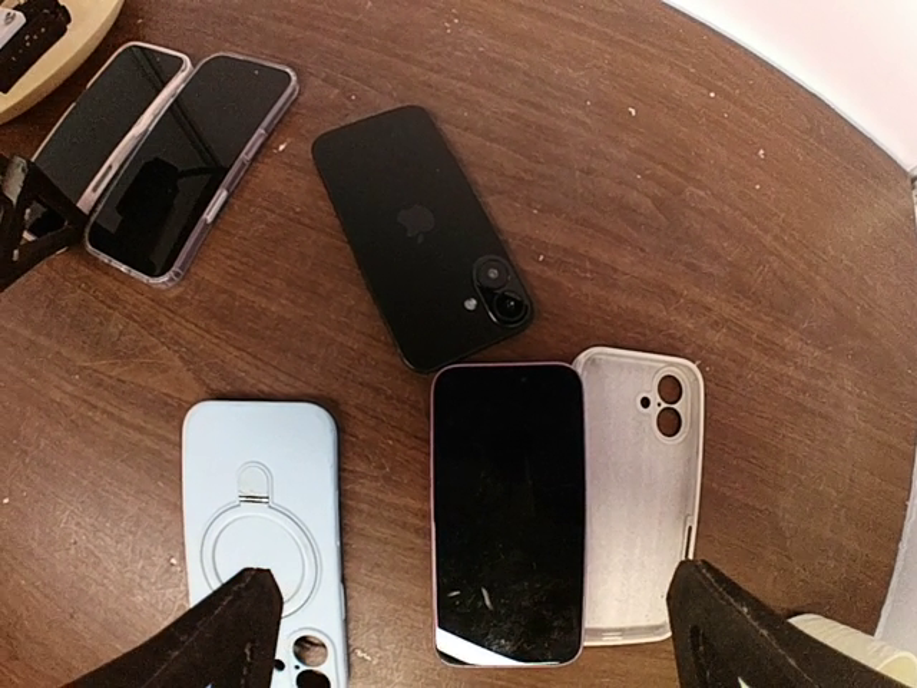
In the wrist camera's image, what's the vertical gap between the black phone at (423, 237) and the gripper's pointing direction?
Up by 38 millimetres

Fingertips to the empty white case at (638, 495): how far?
164 millimetres

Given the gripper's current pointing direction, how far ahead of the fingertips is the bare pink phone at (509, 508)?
102 millimetres

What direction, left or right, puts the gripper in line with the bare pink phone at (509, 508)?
Right

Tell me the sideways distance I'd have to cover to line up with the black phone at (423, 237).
Left by 23 millimetres

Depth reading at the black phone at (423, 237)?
242 millimetres

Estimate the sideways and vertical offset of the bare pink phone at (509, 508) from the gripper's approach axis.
Right by 18 millimetres, down by 69 millimetres

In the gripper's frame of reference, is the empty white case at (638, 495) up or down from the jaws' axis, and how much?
Down by 77 millimetres

